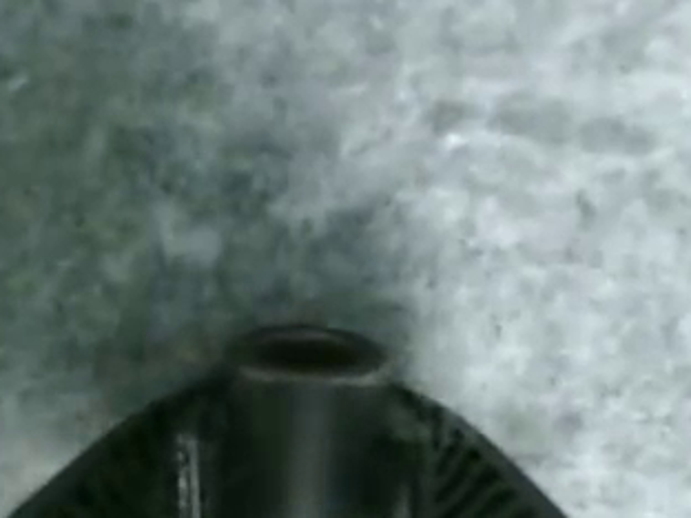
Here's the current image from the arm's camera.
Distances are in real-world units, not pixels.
Euclidean pixel (599, 514)–pixel (224, 401) ... 48 millimeters
pixel (344, 144) observed depth ... 114 millimeters
pixel (599, 514) distance from viewpoint ... 123 millimeters
measured depth of pixel (344, 116) ... 114 millimeters
